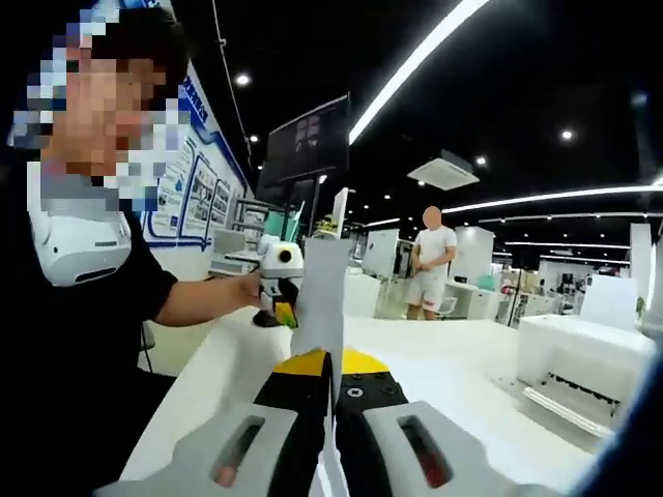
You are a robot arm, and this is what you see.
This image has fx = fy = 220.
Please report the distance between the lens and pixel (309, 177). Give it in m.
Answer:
Around 0.906 meters
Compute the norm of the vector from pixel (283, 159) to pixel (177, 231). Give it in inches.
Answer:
Around 77.2 inches
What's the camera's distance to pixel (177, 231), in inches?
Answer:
Around 84.2 inches
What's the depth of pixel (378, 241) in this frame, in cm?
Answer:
Around 296.2 centimeters
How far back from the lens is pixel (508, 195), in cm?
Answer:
Around 326.0 centimeters
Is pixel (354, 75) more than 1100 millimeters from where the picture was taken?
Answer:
Yes
